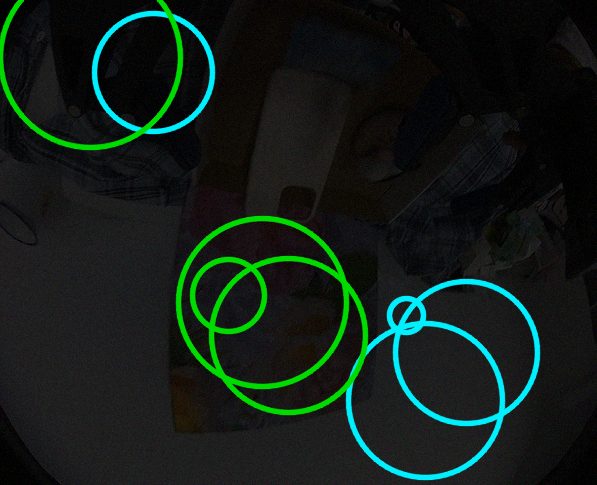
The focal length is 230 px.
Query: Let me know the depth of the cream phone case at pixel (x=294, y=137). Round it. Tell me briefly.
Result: Somewhere near 0.18 m.
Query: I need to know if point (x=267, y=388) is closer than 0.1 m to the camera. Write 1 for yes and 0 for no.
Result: 0
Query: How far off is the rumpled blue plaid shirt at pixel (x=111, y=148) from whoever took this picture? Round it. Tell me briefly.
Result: It's 0.13 m away.
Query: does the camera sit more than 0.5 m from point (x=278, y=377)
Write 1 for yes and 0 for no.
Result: 0
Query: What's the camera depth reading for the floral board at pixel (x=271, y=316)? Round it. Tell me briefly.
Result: I'd say 0.25 m.
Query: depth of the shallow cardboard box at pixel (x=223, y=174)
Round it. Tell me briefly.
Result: That's 0.22 m.
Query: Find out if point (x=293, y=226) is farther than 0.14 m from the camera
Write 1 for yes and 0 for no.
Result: 1
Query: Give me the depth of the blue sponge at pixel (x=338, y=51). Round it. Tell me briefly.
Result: It's 0.12 m away.
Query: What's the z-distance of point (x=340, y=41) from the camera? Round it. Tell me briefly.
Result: Roughly 0.11 m from the viewpoint.
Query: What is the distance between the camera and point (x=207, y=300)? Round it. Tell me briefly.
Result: Approximately 0.22 m.
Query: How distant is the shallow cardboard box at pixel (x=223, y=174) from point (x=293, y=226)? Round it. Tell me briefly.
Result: roughly 0.11 m
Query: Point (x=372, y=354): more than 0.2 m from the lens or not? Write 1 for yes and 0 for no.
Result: 1
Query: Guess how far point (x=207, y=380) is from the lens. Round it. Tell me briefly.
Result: 0.19 m from the camera.
